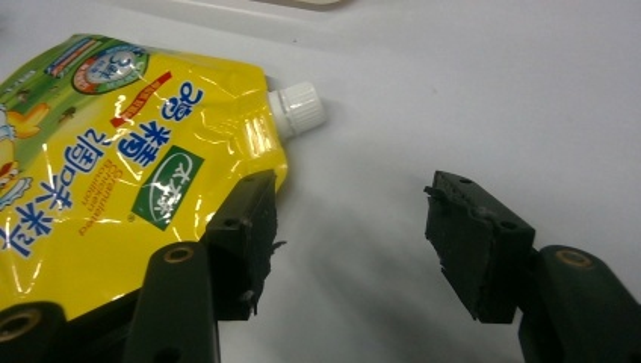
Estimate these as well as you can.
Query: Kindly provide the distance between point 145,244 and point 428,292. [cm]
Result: 11.0 cm.
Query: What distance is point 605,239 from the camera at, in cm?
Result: 11.3 cm.
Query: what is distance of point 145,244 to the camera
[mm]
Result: 130 mm.
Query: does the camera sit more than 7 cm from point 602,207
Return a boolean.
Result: True
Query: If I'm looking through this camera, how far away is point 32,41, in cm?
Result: 26.0 cm.
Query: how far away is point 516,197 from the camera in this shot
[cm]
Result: 12.5 cm.
